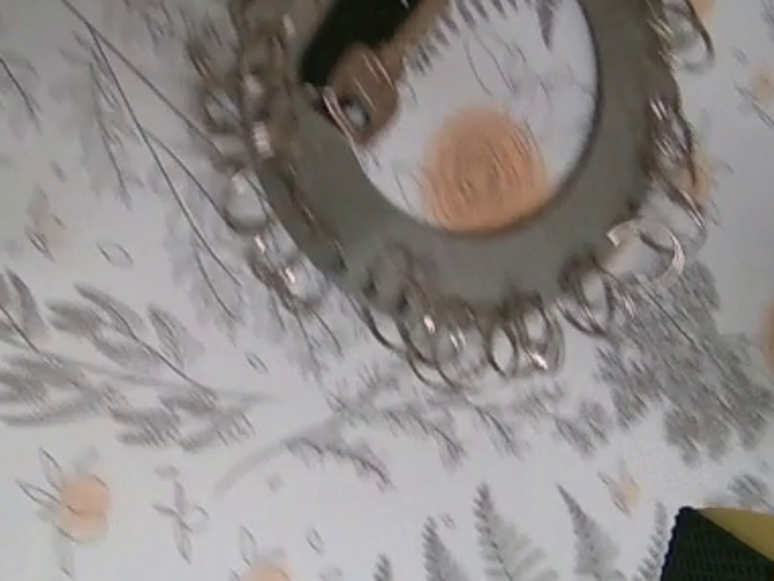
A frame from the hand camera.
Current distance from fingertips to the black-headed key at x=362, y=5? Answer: around 15.5 centimeters
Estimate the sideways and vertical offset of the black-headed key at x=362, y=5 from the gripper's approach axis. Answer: right: 2.2 centimeters; up: 4.1 centimeters
